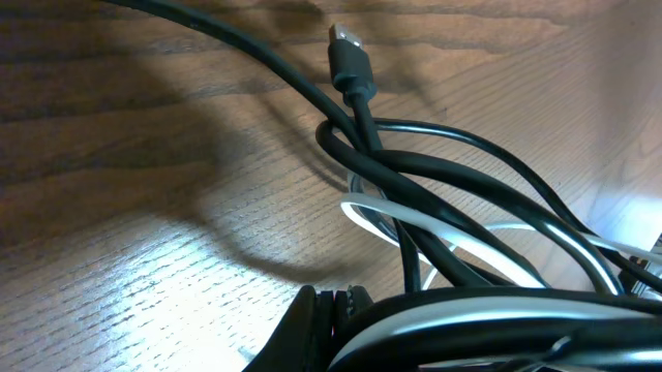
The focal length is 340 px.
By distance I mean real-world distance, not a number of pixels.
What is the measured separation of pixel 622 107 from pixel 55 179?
500mm

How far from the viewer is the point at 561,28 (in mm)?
253

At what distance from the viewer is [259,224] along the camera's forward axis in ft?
0.422

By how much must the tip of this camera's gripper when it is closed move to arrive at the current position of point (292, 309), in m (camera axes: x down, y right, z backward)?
(-0.005, -0.009, 0.017)

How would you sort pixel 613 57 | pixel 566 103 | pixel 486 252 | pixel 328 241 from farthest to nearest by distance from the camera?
pixel 613 57 > pixel 566 103 > pixel 328 241 > pixel 486 252

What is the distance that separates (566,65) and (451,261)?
277 mm

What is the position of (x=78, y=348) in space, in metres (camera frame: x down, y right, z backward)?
(0.049, -0.076, -0.099)

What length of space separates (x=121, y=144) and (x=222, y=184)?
0.033 metres

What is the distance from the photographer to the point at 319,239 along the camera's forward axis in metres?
0.147

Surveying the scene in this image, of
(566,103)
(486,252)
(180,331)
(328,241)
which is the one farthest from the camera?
(566,103)

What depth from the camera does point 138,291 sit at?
107mm

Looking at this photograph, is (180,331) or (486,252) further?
(180,331)

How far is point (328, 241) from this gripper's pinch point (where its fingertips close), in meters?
0.056

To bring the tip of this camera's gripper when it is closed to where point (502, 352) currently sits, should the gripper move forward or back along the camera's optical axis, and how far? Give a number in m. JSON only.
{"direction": "back", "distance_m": 0.044}

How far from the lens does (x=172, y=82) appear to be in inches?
4.03

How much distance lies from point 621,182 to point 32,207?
0.560m

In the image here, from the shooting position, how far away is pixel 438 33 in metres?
0.170

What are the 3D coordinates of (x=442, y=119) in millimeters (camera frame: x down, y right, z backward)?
(-37, 60, -184)

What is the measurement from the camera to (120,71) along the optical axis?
0.309ft

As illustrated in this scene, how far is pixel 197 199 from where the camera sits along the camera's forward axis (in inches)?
4.45

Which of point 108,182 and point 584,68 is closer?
point 108,182

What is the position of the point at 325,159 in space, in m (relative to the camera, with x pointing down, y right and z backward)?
(-0.011, -0.003, -0.142)

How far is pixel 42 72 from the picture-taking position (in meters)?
0.085

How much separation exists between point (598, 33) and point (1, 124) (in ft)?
1.324

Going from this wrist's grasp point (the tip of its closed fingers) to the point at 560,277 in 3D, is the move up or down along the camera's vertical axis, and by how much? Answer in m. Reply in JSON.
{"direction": "down", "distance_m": 0.057}

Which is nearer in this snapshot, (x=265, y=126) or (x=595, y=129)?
(x=265, y=126)
